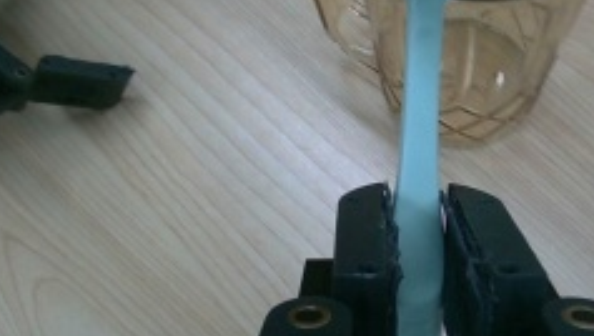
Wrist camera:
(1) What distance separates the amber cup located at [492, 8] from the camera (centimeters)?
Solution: About 14.3cm from the camera.
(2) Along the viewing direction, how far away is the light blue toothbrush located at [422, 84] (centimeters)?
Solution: Looks like 10.0cm.
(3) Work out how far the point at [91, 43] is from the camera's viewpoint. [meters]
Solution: That's 0.295m.
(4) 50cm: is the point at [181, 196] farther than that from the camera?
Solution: Nope
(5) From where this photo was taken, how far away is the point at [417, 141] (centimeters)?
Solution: Approximately 9.8cm.
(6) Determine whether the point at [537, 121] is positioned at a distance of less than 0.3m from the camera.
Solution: Yep
